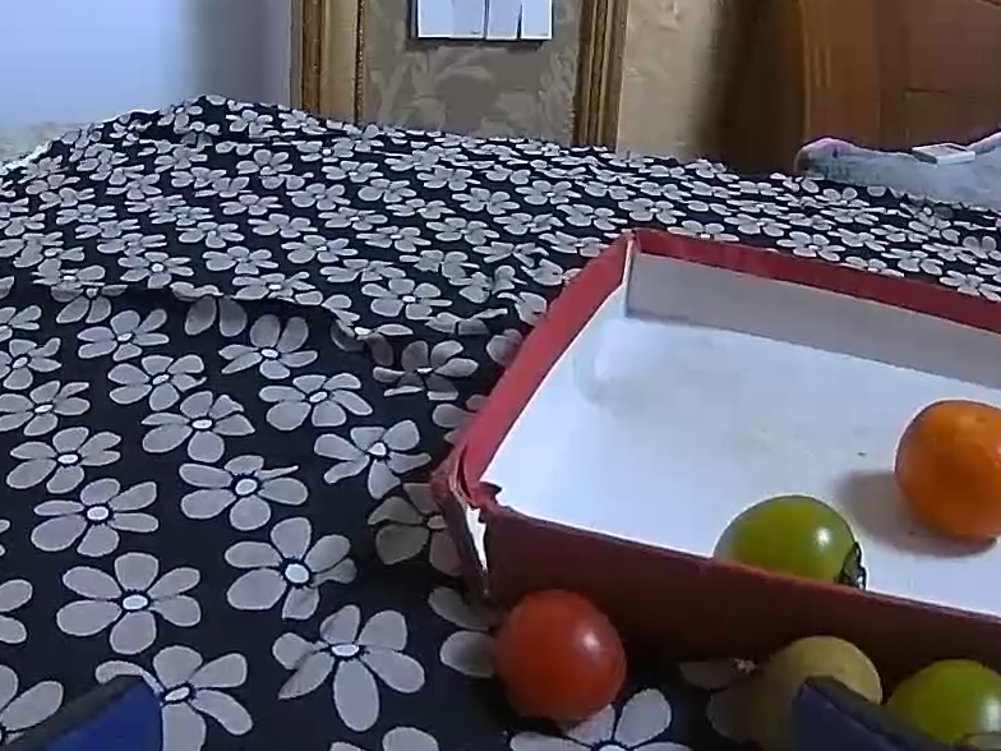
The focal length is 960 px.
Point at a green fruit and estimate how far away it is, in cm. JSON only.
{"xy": [793, 534], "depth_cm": 20.1}
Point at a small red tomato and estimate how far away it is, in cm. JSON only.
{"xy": [558, 650], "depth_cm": 18.9}
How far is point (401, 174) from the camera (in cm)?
56.1
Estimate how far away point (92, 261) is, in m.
0.408
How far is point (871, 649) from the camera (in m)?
0.185
